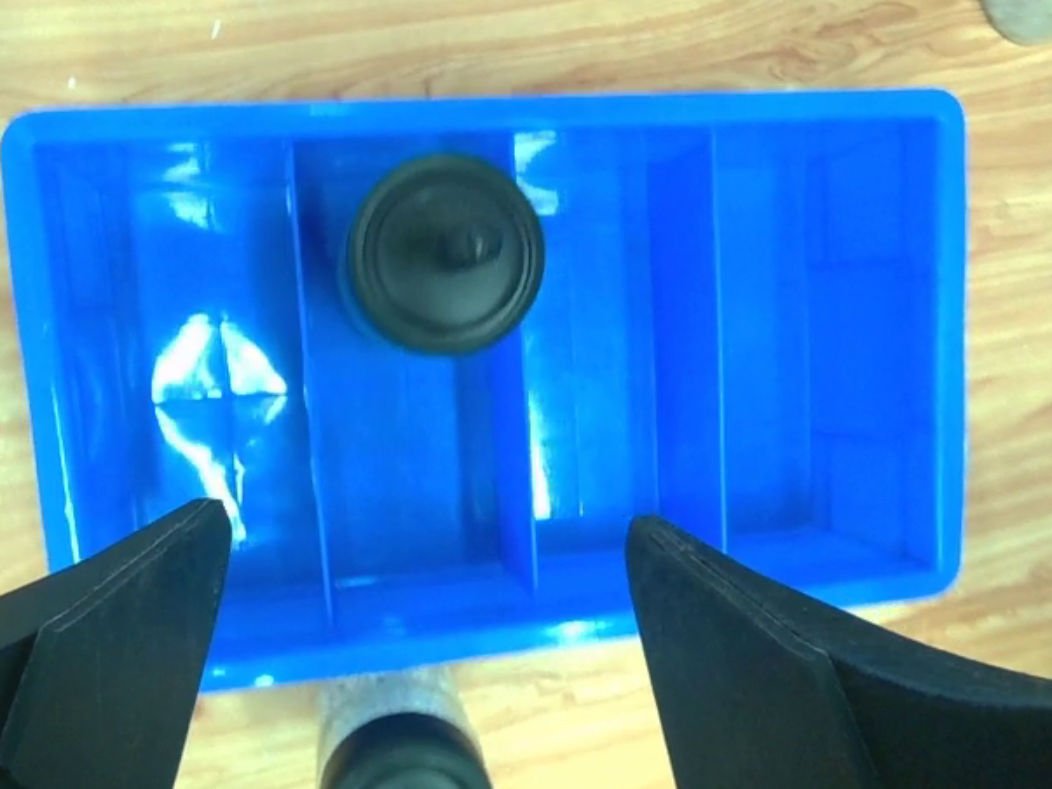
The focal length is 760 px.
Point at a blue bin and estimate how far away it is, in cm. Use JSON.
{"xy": [252, 397], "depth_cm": 33.8}
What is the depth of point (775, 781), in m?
0.083
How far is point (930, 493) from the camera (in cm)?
30.3
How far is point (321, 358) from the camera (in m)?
0.340
